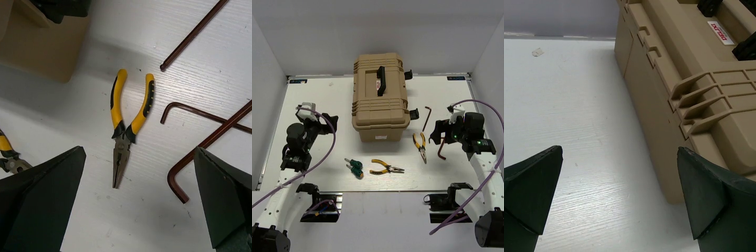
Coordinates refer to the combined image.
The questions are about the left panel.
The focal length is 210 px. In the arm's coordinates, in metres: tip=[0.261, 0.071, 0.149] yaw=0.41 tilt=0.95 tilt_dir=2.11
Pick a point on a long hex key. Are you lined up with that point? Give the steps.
Long hex key: at (192, 35)
Going straight down, the gripper lands at: (160, 146)
Gap right in the picture: about 0.044 m
Gap up in the picture: about 0.150 m
Picture right, in the arm's axes = (cos(yaw), sin(yaw)) = (cos(0.41), sin(0.41)) = (0.917, 0.399)
Picture up, in the arm's axes = (-sin(yaw), cos(yaw)) = (-0.399, 0.917)
Move = gap right * picture right + gap up * picture up = 0.044 * (0.917, 0.399) + 0.150 * (-0.399, 0.917) = (-0.020, 0.155) m
New position = tip + move = (0.261, 0.071) + (-0.020, 0.155) = (0.241, 0.226) m
Length of the move = sqrt((-0.020)^2 + 0.155^2) = 0.156 m
Lined up (within 0.02 m)? 0.156 >= 0.02, so no
